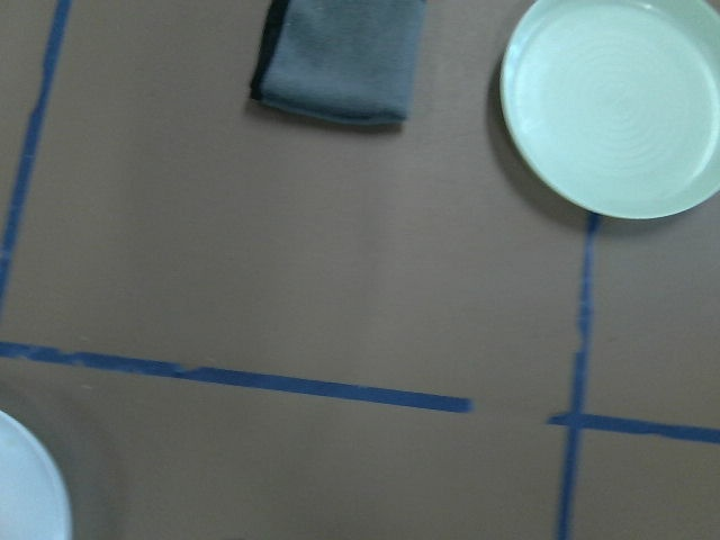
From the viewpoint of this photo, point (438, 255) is 36.1 centimeters away.
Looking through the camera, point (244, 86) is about 36.8 centimeters away.
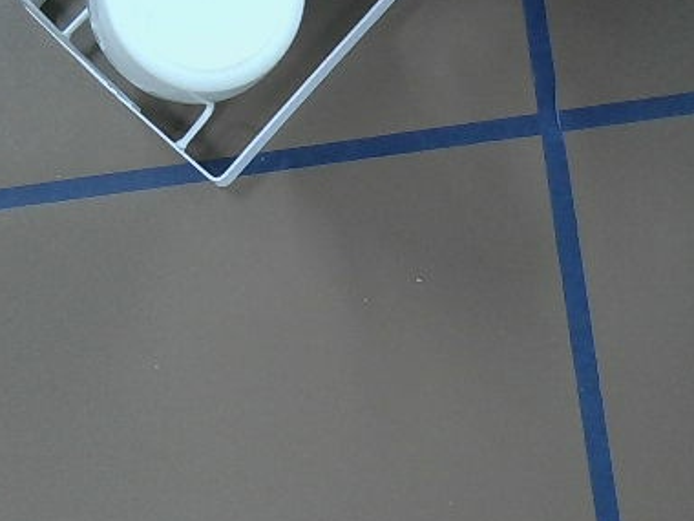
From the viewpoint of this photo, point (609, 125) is 39.0 centimeters away.
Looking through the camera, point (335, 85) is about 39.8 centimeters away.
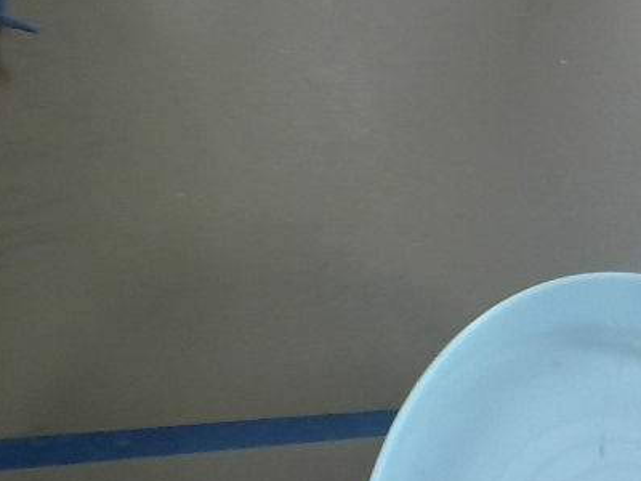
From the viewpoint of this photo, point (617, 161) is 37.9 centimeters away.
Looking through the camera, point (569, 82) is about 39.5 centimeters away.
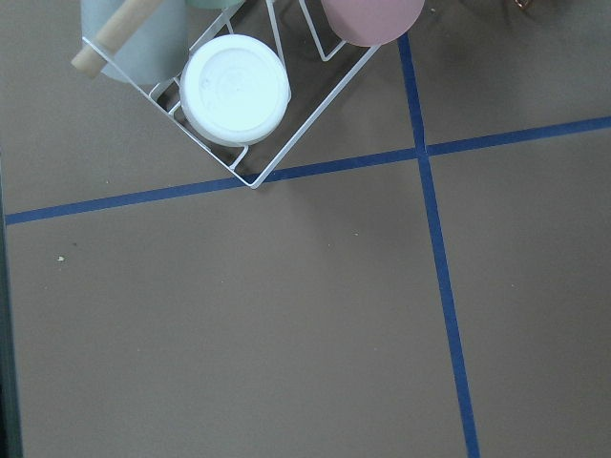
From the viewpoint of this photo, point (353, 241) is 39.0 centimeters away.
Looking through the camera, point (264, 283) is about 39.4 centimeters away.
